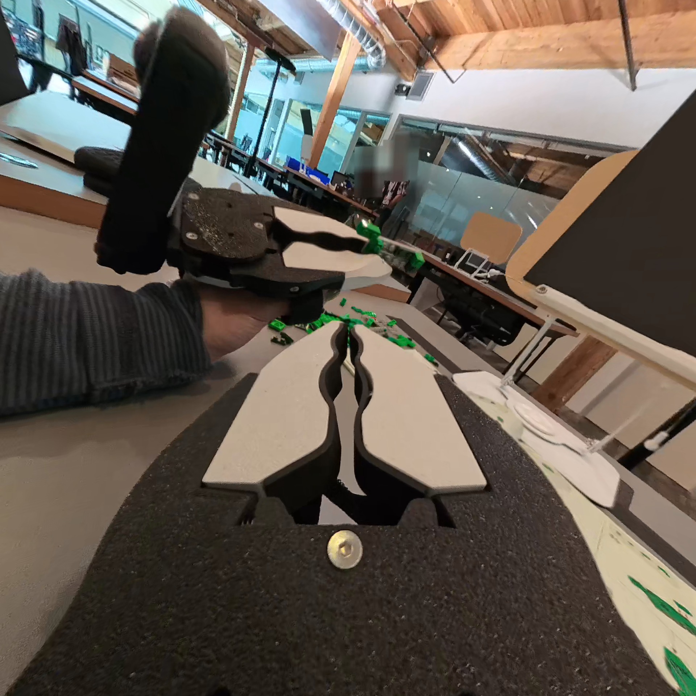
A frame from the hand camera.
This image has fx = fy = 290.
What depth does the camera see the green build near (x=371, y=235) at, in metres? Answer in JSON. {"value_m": 0.216}
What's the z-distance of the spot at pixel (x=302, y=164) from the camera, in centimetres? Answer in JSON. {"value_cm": 342.1}
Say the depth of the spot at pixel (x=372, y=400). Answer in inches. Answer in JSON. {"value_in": 3.4}
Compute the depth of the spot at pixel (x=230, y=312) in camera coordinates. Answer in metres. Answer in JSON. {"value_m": 0.191}
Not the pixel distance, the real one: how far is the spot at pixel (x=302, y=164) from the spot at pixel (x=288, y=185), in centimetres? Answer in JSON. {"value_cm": 103.3}
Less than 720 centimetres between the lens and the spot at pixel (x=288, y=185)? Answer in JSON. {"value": true}
